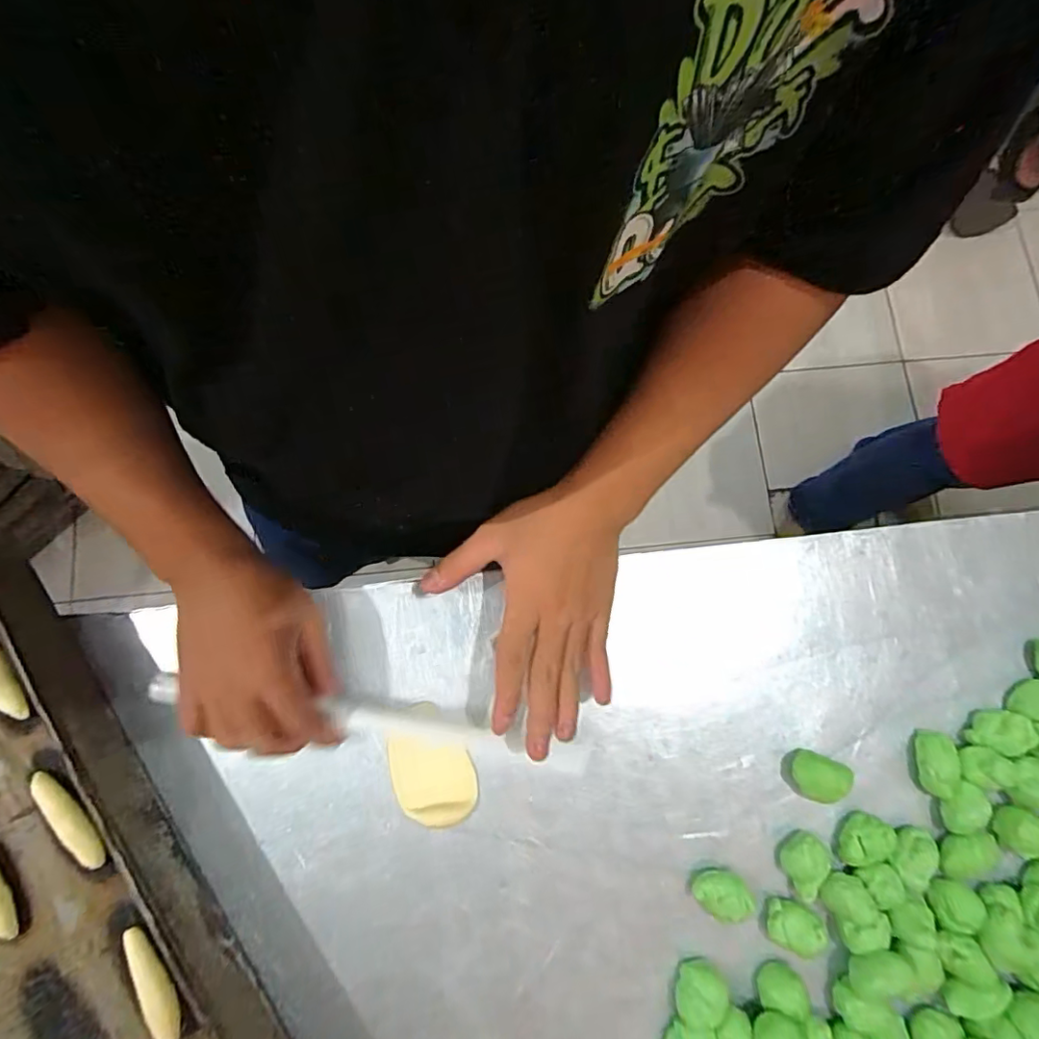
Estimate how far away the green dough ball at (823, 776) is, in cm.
38.1
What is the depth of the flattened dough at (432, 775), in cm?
37.8
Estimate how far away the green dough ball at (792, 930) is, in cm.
36.0
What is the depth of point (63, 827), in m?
0.351
